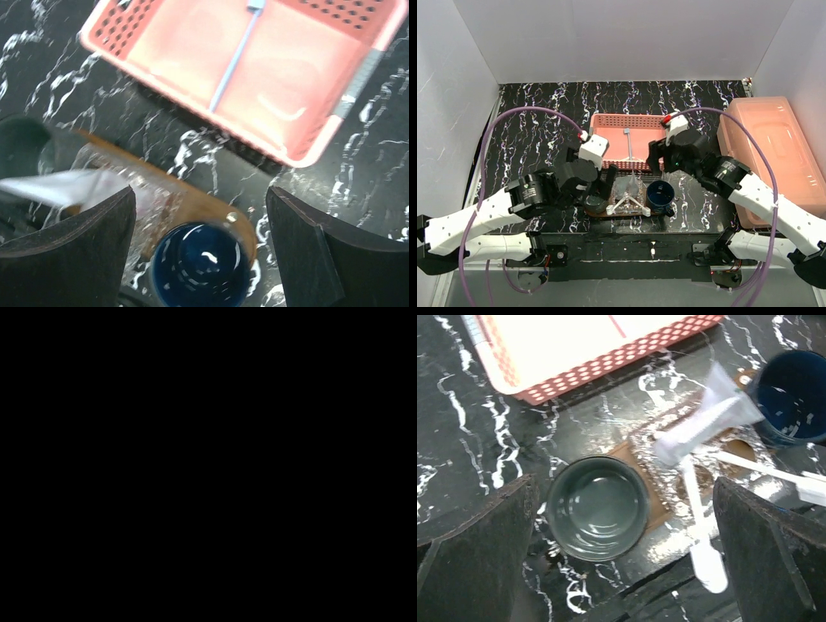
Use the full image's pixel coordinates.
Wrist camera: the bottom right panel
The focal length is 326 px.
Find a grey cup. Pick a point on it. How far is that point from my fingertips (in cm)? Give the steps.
Where the fingertips would meet: pixel (624, 483), depth ≈ 14.9 cm
Grey cup: pixel (596, 505), depth ≈ 35.6 cm
Ahead = object depth - fingertip depth = 35.6 - 14.9 = 20.7 cm
Right of the fingertips ≈ -3.4 cm
Down from the fingertips ≈ 4.8 cm
Straight-line distance = sqrt(ahead^2 + right^2 + down^2) = sqrt(20.7^2 + (-3.4)^2 + 4.8^2) = 21.5 cm
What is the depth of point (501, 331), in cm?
41.2
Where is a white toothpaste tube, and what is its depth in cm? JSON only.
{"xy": [703, 424], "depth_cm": 21.2}
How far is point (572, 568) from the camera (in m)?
0.377
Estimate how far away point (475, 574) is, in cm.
8.8
